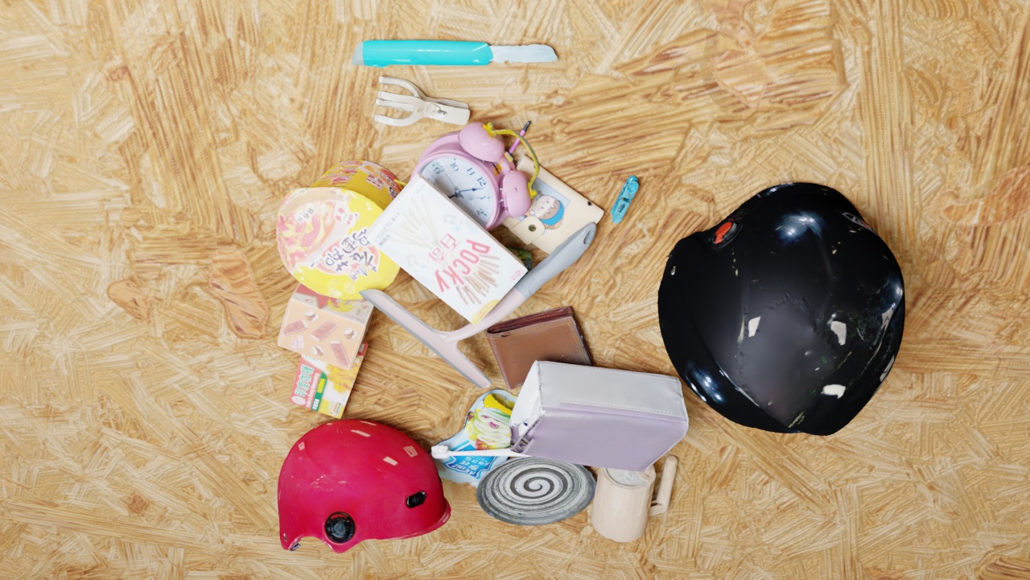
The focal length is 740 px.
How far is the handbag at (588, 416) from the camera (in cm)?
95.4
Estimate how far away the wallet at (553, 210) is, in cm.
85.0
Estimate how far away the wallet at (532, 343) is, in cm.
95.8
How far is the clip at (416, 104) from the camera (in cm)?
78.9
